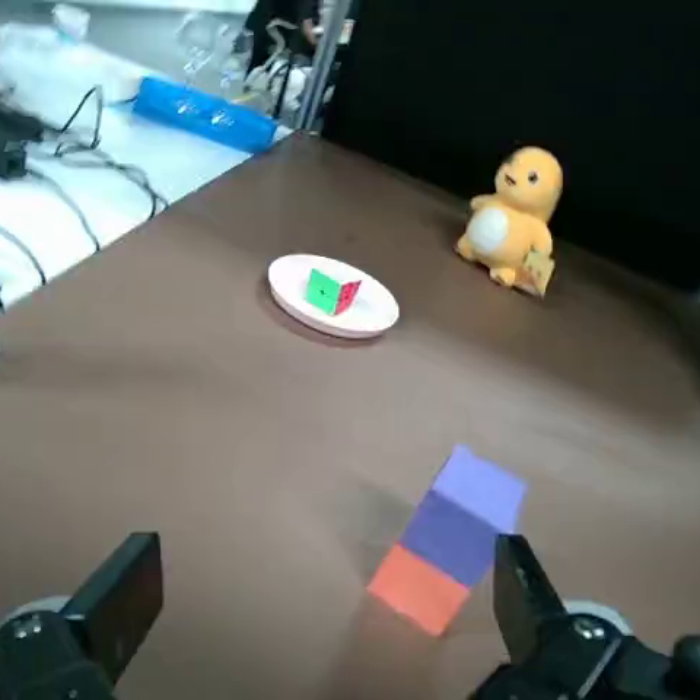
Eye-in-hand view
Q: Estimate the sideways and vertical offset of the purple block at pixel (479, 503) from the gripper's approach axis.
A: Move the gripper 82 mm right and 72 mm down.
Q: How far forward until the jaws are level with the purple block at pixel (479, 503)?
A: About 209 mm.
